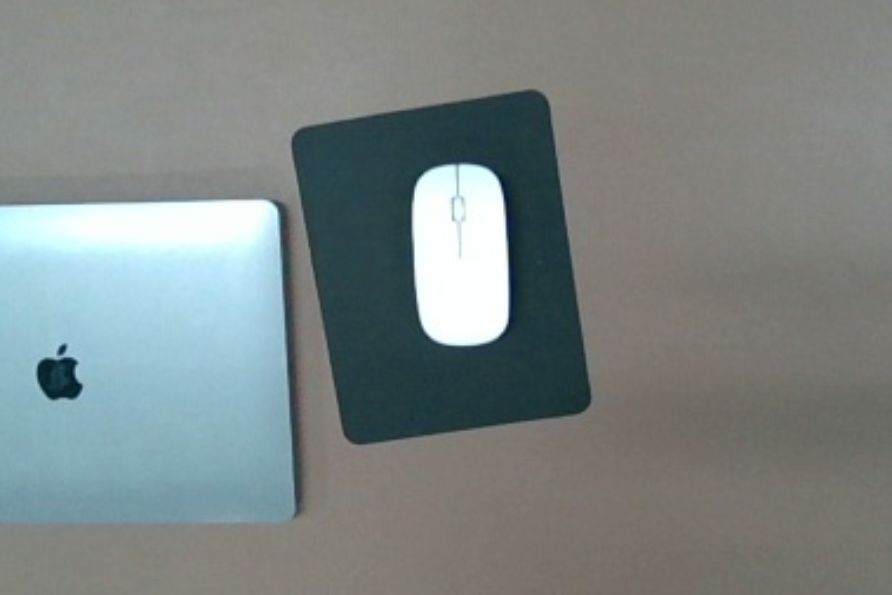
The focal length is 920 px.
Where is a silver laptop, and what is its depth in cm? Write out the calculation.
Location: (48, 363)
Opposite edges: (51, 205), (58, 520)
Span in the image = √((58 − 51)² + (520 − 205)²) = 315 px
Actual span ≈ 20.9 cm
Distance = focal length × actual span / span in the image = 920 × 20.9 / 315 = 61.0 cm
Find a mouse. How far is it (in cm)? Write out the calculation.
Location: (462, 264)
Opposite edges: (461, 163), (461, 346)
Span in the image = 346 − 163 = 183 px
Actual span ≈ 11.4 cm
Distance = focal length × actual span / span in the image = 920 × 11.4 / 183 = 57.3 cm
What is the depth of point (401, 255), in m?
0.581
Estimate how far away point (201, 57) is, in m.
0.569
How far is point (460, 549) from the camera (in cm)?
60.8
